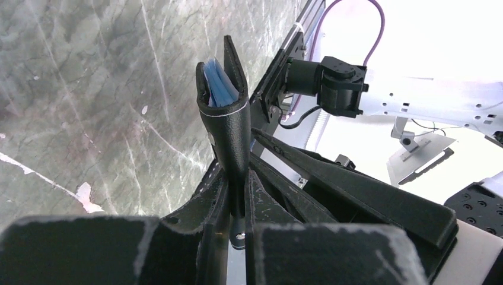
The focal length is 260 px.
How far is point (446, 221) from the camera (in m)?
0.137
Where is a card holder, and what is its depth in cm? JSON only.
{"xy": [226, 120], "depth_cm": 10.0}
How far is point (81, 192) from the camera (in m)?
0.187
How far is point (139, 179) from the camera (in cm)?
23.4
